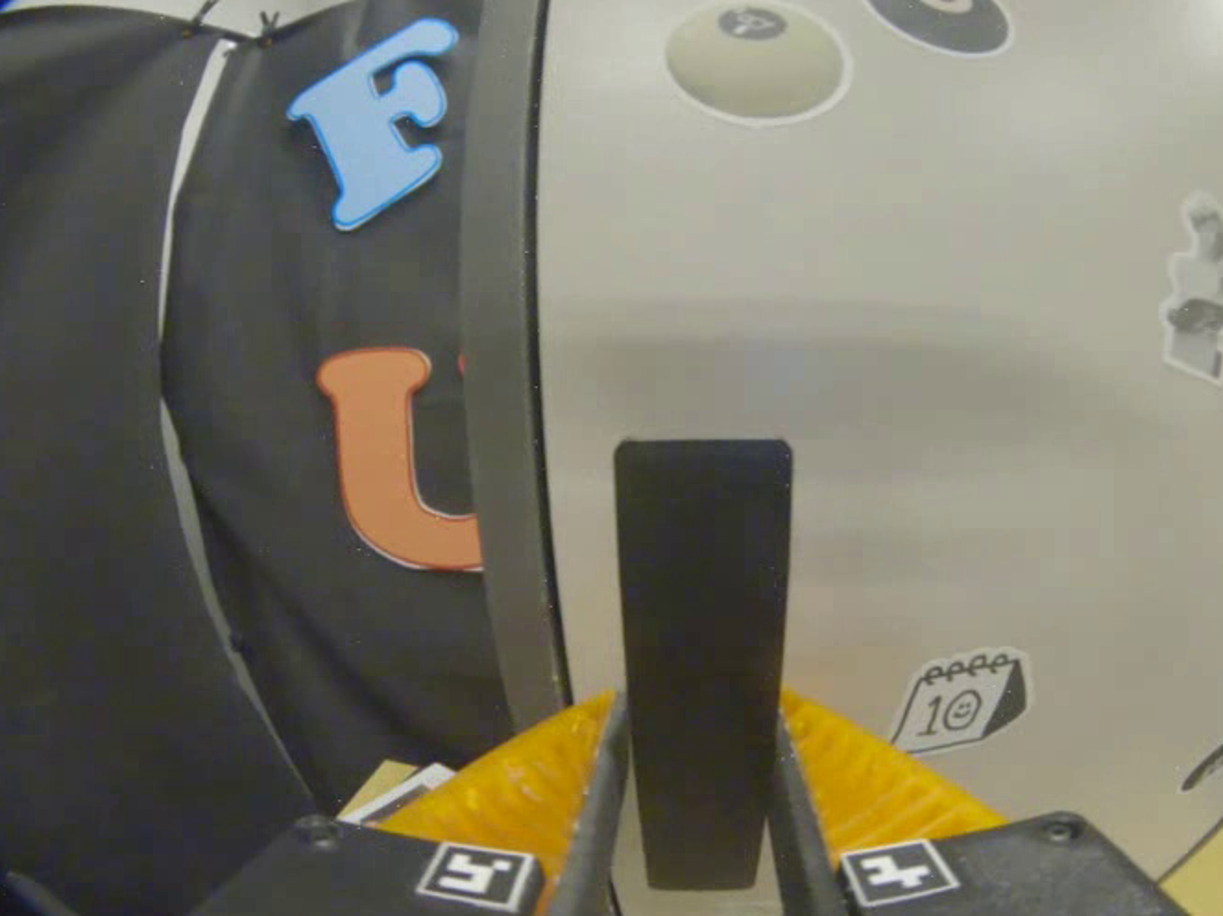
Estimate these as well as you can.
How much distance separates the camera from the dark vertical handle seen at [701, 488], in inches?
4
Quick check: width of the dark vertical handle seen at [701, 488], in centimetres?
3
